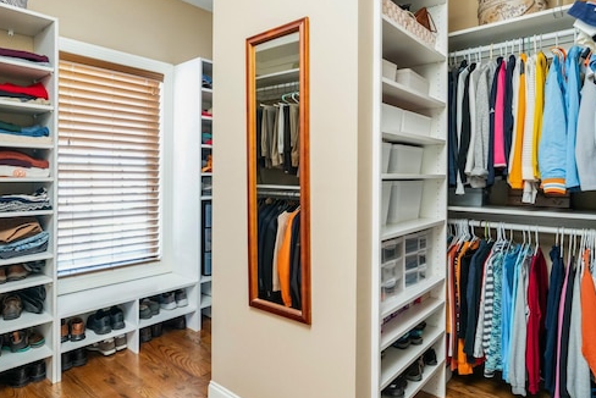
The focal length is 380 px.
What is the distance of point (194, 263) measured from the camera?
9.61 feet

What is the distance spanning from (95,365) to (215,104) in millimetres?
1794

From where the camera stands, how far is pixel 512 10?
209 centimetres

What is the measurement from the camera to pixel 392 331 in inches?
67.7

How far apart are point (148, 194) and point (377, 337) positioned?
2167mm

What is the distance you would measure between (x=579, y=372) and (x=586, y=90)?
1.31 m

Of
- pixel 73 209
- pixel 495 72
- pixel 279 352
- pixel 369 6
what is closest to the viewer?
pixel 369 6

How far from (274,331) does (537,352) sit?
1.36m

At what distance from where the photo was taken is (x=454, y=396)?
7.29 feet

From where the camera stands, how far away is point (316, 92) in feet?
4.97

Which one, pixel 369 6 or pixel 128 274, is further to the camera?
pixel 128 274

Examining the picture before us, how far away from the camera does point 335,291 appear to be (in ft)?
4.95

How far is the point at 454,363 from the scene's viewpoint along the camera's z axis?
224 centimetres

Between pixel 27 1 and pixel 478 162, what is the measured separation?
110 inches

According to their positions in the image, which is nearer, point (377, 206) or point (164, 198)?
point (377, 206)

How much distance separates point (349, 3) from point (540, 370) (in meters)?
2.02

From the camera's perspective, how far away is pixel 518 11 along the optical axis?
6.81 ft

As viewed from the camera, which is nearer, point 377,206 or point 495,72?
point 377,206

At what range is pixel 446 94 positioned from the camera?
6.84 feet

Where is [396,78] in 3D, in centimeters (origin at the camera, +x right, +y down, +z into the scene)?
(46, -57, 182)

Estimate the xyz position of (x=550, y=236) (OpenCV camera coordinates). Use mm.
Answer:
(1498, 216, 2386)

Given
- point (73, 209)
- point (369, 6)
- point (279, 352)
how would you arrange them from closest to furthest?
1. point (369, 6)
2. point (279, 352)
3. point (73, 209)

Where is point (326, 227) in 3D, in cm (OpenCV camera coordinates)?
(11, 11, 152)
